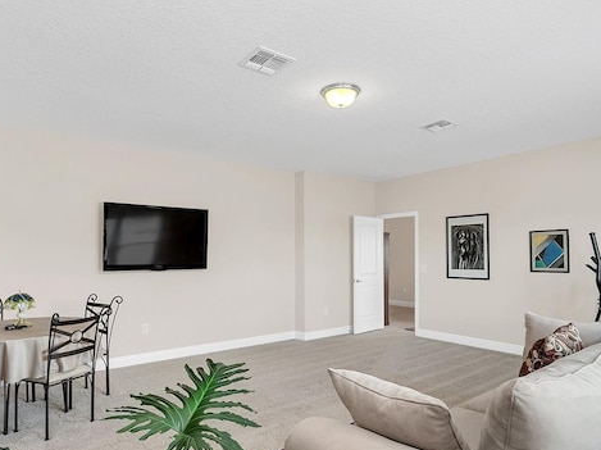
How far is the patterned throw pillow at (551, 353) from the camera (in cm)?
217.8
